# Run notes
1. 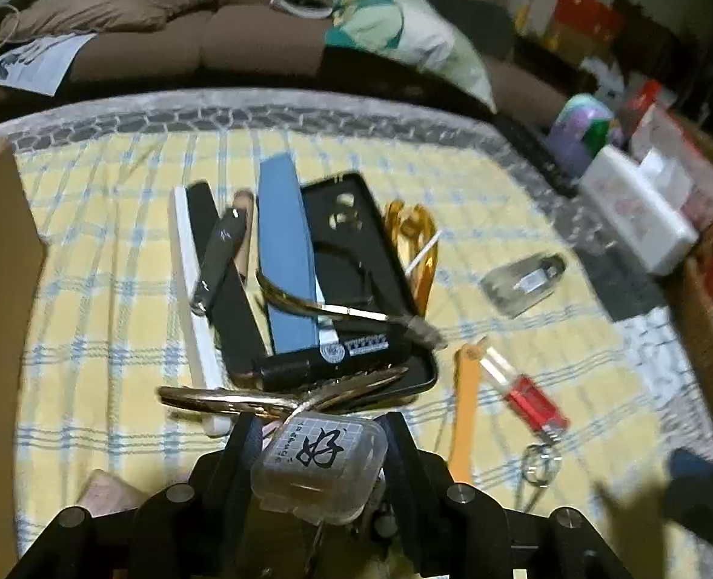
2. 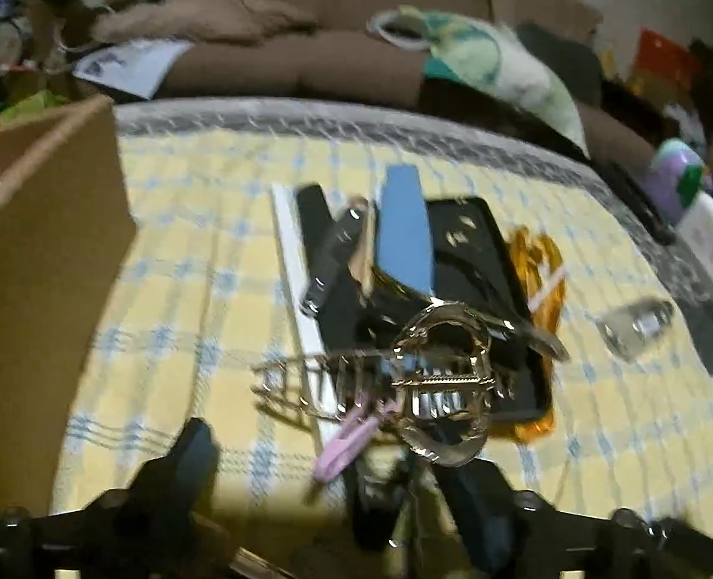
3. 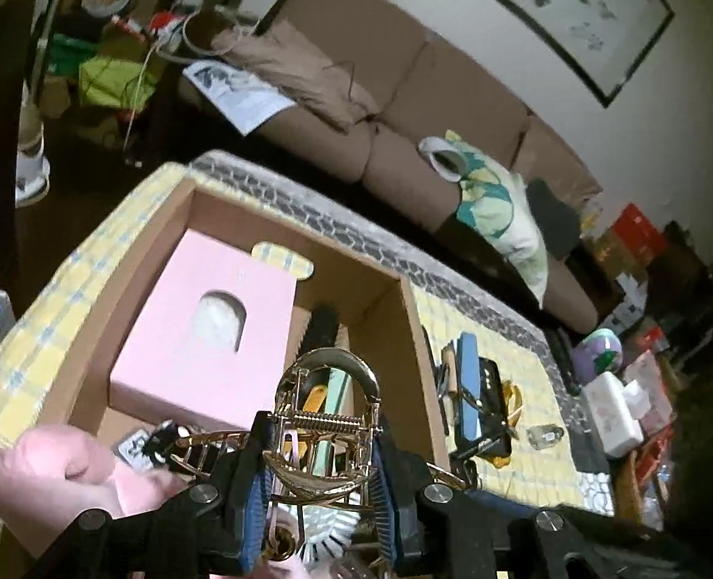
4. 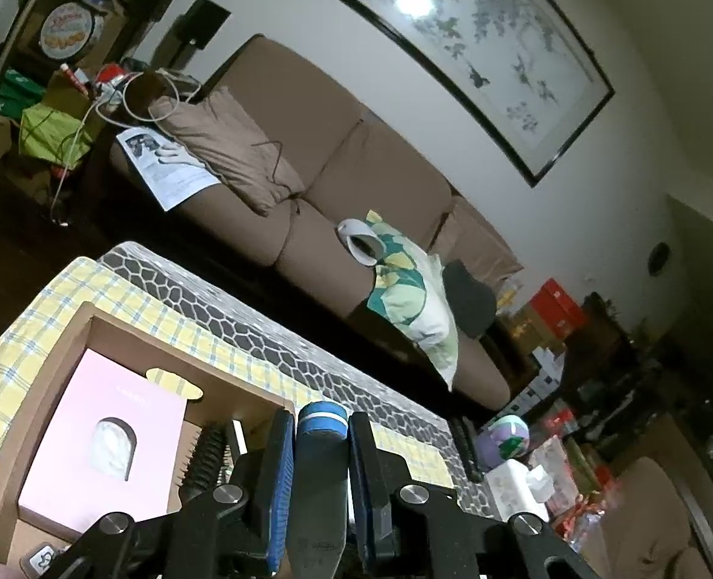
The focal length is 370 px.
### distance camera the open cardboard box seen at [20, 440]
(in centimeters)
14.2 cm.

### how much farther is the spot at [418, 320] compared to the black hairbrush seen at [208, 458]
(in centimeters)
85.2 cm.

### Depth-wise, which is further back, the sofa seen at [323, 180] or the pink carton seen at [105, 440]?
The sofa.

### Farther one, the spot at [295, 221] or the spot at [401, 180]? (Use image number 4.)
The spot at [401, 180].

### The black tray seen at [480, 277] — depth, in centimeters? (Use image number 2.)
18.9 cm.

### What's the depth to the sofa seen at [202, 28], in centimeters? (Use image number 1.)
69.1 cm.

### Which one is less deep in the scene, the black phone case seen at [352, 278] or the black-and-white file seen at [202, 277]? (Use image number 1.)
The black-and-white file.

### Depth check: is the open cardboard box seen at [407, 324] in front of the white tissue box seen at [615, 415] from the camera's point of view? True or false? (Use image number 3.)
True.

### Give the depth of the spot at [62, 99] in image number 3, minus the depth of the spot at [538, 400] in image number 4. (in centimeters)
-125.4 cm.

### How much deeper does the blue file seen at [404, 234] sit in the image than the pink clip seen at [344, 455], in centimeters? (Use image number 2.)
8.1 cm.

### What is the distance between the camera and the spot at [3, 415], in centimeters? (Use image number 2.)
7.0 cm.

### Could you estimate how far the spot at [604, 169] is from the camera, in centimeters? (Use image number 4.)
204.5 cm.

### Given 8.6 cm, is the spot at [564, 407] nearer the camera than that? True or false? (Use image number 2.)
False.

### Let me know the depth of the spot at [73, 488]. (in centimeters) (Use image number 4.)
18.1 cm.

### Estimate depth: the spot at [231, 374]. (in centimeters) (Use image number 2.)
14.8 cm.

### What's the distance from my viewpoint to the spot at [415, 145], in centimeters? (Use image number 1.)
39.4 cm.

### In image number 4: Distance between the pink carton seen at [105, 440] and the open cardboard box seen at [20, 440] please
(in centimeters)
10.1 cm.

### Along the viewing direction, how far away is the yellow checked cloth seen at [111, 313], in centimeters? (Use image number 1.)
17.1 cm.

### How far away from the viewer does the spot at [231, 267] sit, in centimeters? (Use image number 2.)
19.2 cm.

